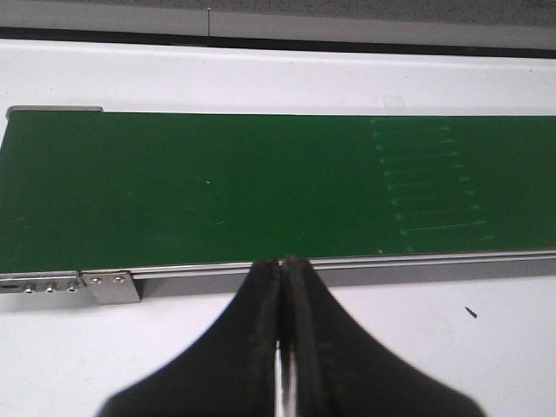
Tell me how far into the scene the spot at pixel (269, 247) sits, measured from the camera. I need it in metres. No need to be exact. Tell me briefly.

The spot at pixel (269, 247) is at a depth of 0.34 metres.

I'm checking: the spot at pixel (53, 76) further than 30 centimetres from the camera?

Yes.

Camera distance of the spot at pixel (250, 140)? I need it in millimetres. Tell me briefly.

From the viewpoint of this photo, the spot at pixel (250, 140) is 388 millimetres away.

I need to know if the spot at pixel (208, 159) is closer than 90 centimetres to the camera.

Yes.

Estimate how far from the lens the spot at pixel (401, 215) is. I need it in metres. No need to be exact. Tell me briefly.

From the viewpoint of this photo, the spot at pixel (401, 215) is 0.37 metres away.

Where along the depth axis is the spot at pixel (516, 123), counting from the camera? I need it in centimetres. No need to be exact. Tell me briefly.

The distance from the camera to the spot at pixel (516, 123) is 44 centimetres.

